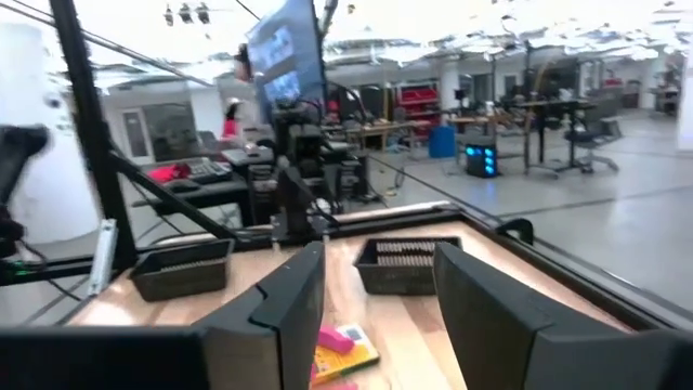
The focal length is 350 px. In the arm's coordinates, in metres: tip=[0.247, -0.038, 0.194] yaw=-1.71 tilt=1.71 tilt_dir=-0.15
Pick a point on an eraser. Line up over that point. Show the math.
Eraser: at (332, 340)
Going straight down, the gripper lands: below the image
Gap right in the image ≈ -0.046 m
Gap up in the image ≈ 0.240 m
Image right, in the arm's axes = (cos(yaw), sin(yaw)) = (cos(-1.71), sin(-1.71)) = (-0.139, -0.990)
Image up, in the arm's axes = (-sin(yaw), cos(yaw)) = (0.990, -0.139)
Move = gap right × image right + gap up × image up = -0.046 × (-0.139, -0.990) + 0.240 × (0.990, -0.139) = (0.244, 0.012) m
Target = tip + move = (0.247, -0.038) + (0.244, 0.012) = (0.491, -0.026) m
Length of the move = √(0.244² + 0.012²) = 0.244 m
Lined up before the move (within 0.02 m)? 0.244 ≥ 0.02, so no
